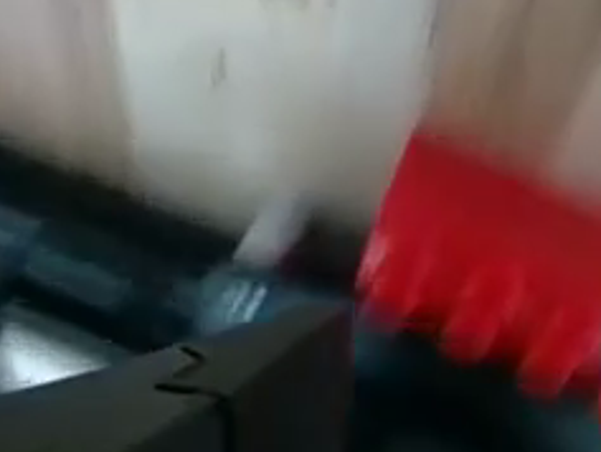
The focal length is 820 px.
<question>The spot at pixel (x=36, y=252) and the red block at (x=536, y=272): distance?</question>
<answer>roughly 134 millimeters</answer>
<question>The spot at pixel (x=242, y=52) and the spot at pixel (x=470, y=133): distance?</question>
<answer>roughly 44 millimeters</answer>
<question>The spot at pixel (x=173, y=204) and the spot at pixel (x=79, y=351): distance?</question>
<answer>roughly 59 millimeters</answer>
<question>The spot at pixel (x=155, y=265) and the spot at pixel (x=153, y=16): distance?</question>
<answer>roughly 69 millimeters</answer>
